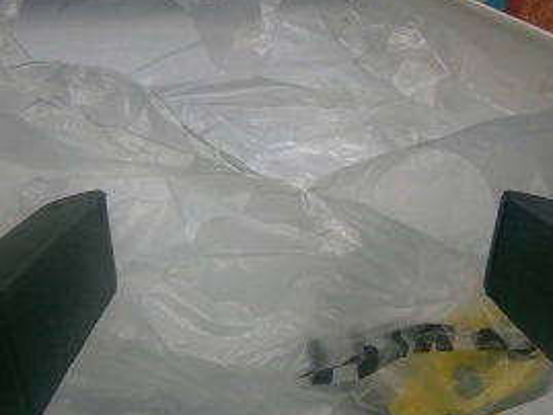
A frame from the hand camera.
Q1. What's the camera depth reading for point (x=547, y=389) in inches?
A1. 6.3 inches

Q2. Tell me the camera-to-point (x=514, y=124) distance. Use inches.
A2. 6.8 inches

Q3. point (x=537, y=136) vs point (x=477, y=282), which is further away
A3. point (x=537, y=136)

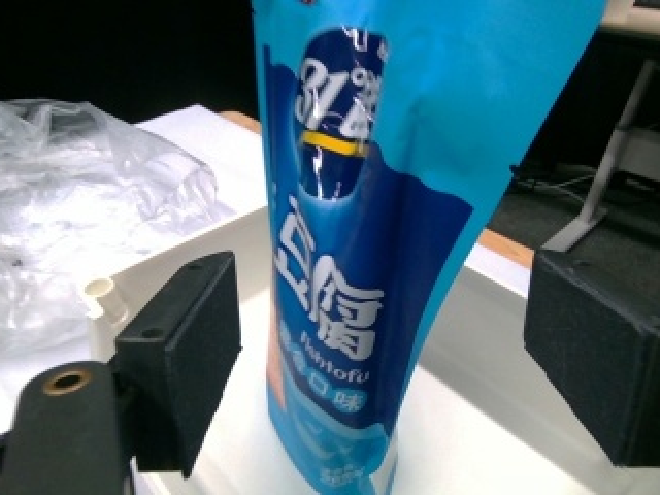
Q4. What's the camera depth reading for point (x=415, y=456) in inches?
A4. 10.7 inches

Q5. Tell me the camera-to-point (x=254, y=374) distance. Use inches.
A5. 12.6 inches

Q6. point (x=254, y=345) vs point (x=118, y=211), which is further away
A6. point (x=118, y=211)

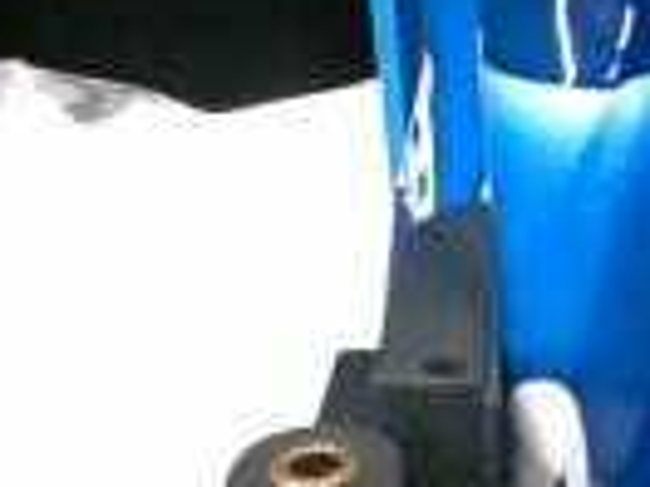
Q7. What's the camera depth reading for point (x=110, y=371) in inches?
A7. 19.1 inches

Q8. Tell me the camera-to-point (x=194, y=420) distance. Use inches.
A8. 18.3 inches

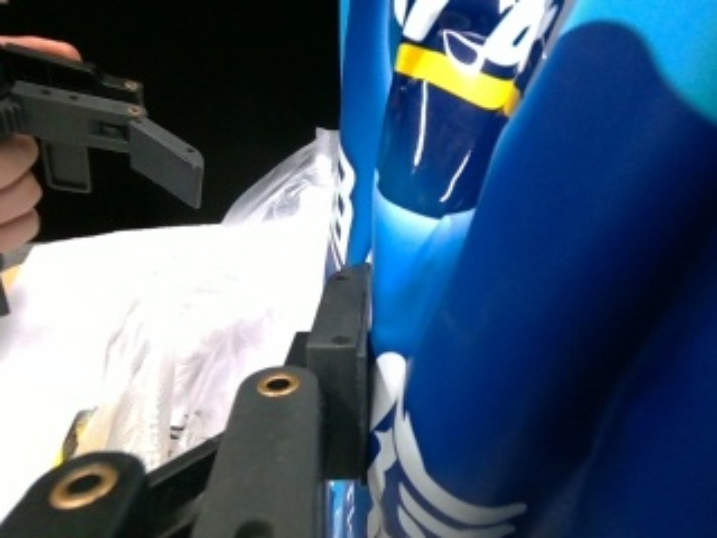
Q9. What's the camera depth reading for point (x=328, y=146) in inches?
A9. 10.4 inches

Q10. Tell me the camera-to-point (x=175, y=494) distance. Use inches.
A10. 2.5 inches

